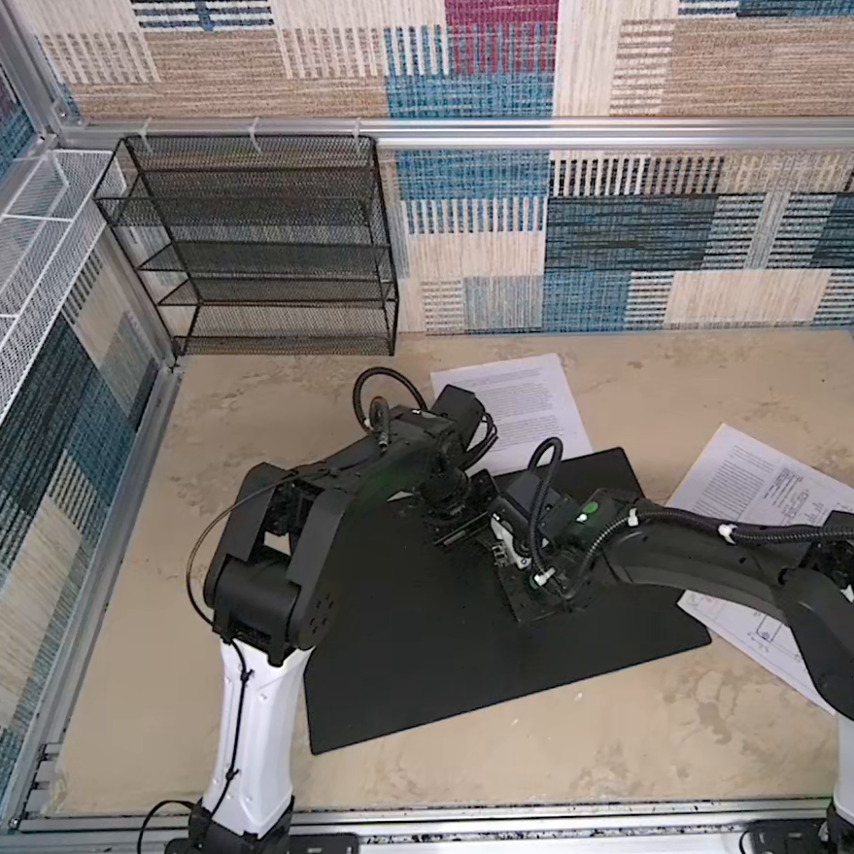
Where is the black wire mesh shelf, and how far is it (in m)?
(243, 245), 1.126 m
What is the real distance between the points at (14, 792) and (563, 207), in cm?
102.1
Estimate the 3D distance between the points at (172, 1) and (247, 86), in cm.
11.9
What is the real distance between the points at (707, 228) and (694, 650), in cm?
61.9
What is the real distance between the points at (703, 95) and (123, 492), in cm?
99.8
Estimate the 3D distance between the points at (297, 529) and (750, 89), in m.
0.785
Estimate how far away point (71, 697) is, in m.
0.884
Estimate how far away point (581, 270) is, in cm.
118.1
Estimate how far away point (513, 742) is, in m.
0.837
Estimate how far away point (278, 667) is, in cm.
57.7
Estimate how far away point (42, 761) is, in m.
0.846
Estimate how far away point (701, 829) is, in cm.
78.9
